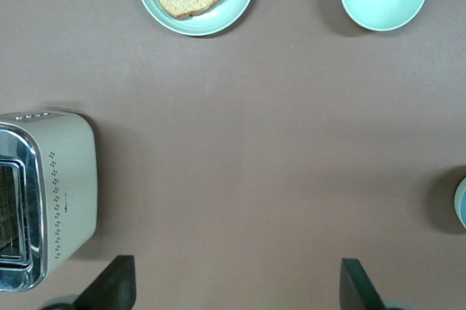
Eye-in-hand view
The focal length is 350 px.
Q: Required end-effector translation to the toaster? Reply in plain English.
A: 299 millimetres to the left, 17 millimetres up and 307 millimetres forward in the gripper frame.
